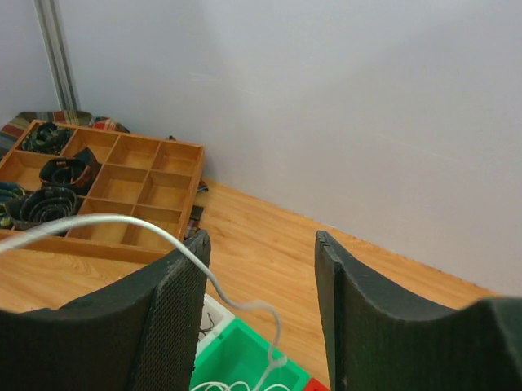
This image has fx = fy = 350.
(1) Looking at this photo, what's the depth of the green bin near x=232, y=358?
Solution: About 469 millimeters
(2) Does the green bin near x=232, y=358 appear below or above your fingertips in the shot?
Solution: Below
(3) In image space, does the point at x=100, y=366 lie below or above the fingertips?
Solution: Below
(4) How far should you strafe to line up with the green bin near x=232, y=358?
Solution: Left: 54 millimeters
